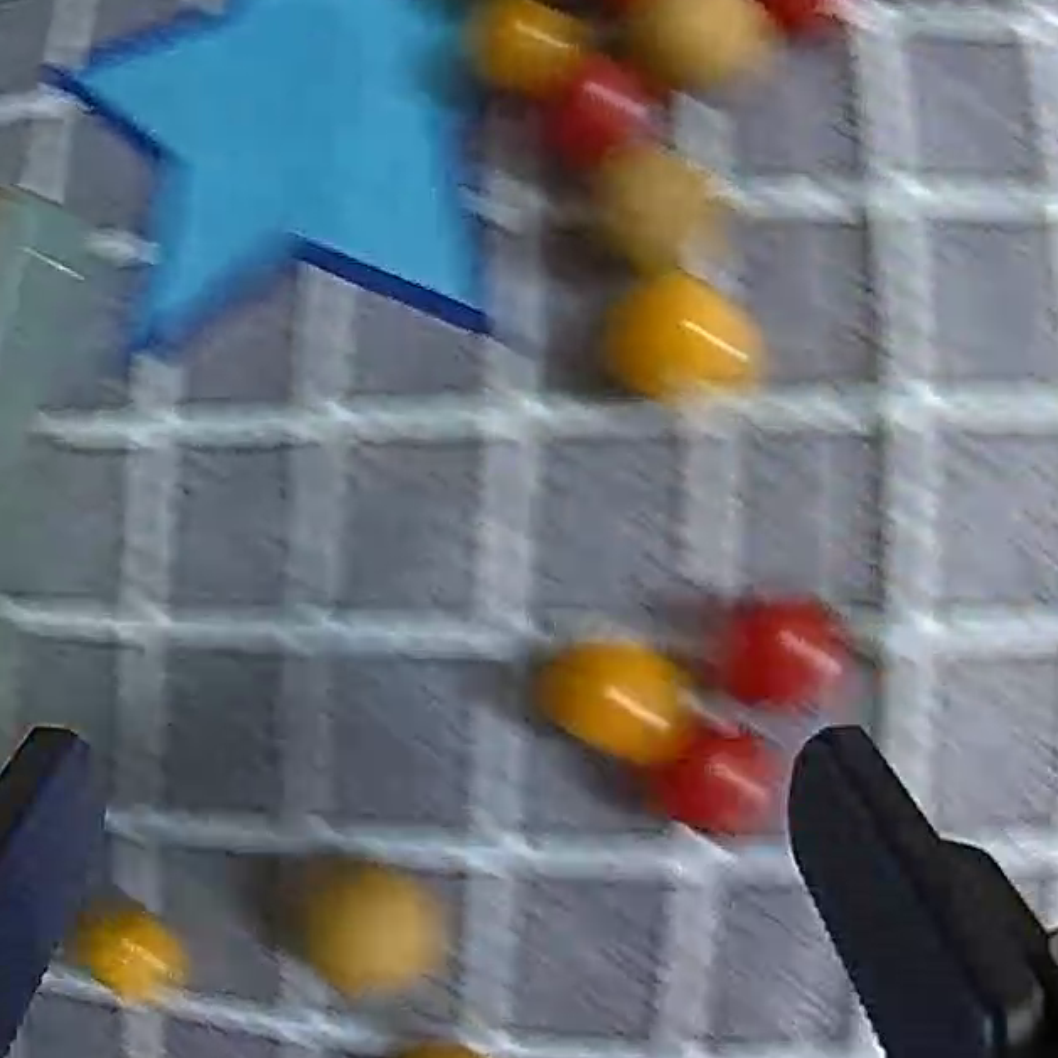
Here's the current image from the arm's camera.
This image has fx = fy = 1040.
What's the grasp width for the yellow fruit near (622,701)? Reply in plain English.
Roughly 2.8 centimetres.

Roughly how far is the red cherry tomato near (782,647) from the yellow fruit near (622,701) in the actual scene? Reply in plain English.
They're about 3.0 centimetres apart.

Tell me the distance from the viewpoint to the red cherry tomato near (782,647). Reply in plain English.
It's roughly 17.1 centimetres from the lens.

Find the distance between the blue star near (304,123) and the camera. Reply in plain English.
Close to 22.5 centimetres.

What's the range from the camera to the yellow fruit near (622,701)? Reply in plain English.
Somewhere near 17.7 centimetres.

